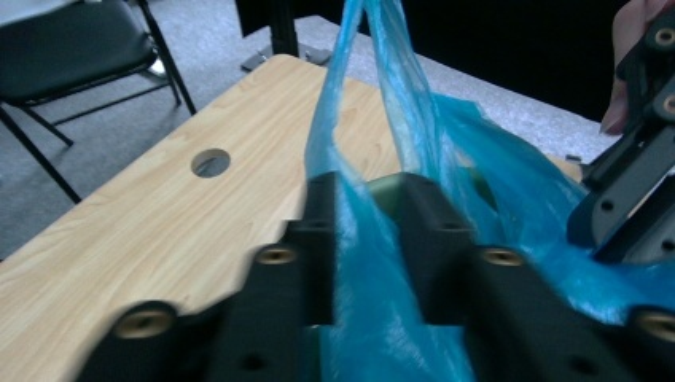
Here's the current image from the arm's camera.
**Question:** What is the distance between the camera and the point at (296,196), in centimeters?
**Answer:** 41.1 centimeters.

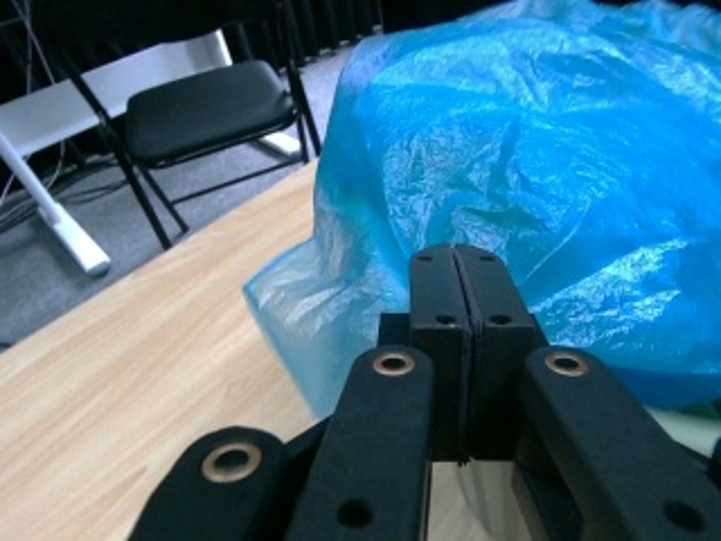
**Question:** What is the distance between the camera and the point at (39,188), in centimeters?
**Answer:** 163.6 centimeters.

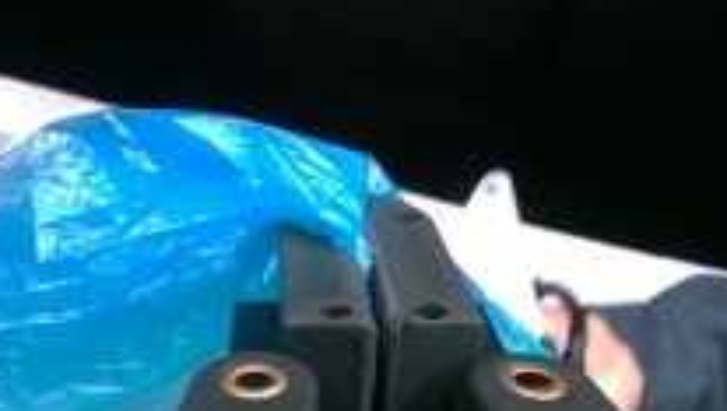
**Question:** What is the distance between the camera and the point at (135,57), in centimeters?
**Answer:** 137.2 centimeters.

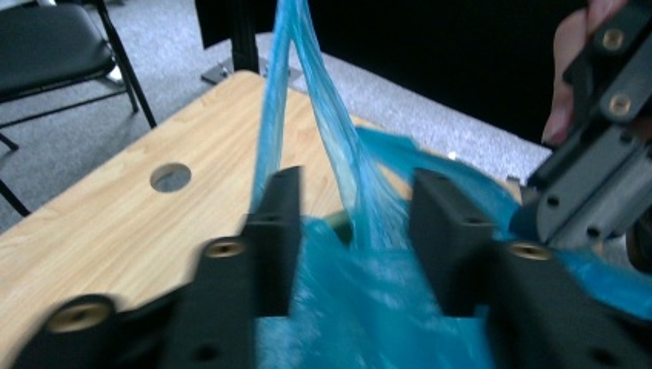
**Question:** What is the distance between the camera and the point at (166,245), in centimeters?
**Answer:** 36.7 centimeters.

